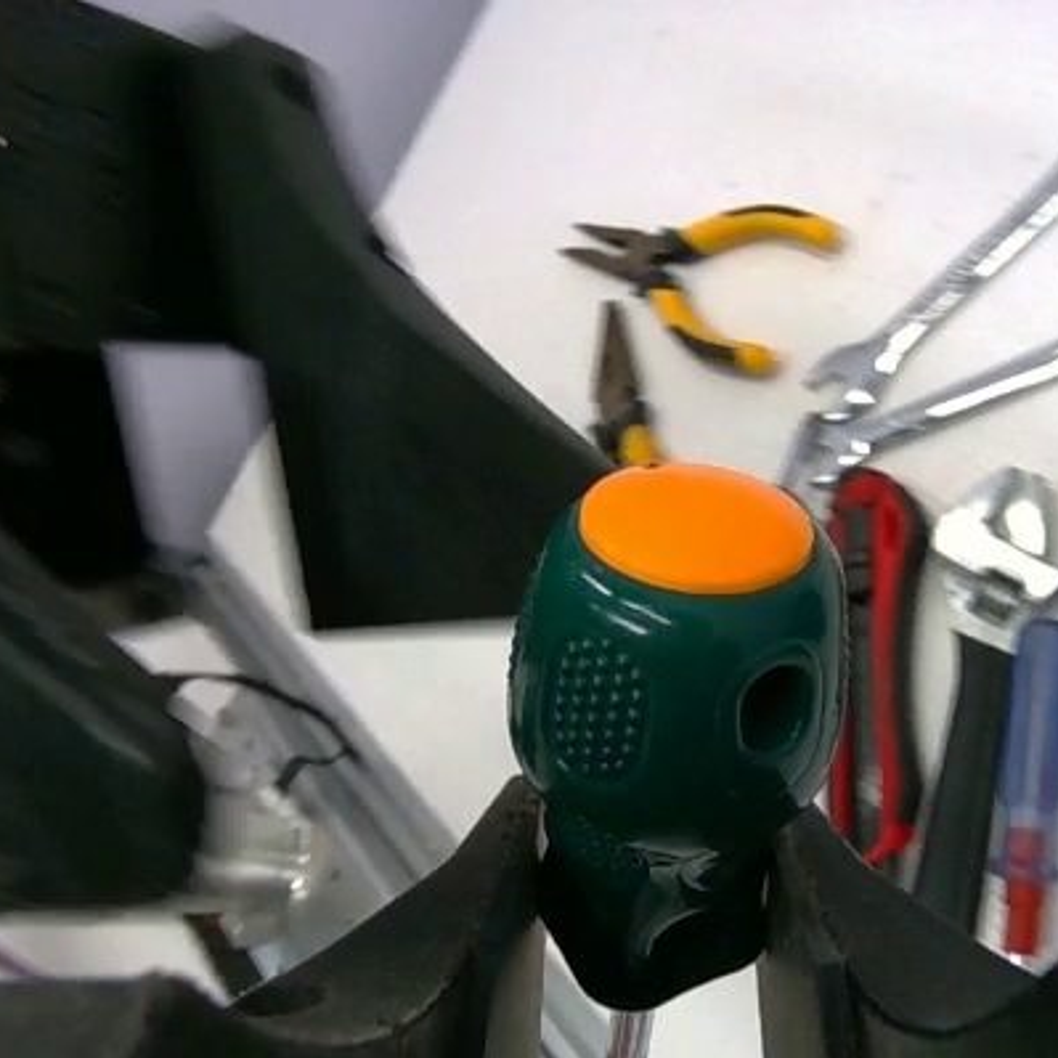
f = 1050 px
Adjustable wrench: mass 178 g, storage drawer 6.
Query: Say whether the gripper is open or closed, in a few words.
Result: Closed around an object
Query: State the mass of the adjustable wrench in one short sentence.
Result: The adjustable wrench has a mass of 178 g.
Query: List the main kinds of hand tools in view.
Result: Screwdriver, pliers, wrenches, utility knife
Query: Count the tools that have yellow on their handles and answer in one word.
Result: Two
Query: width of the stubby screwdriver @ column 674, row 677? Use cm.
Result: 3.2 centimetres
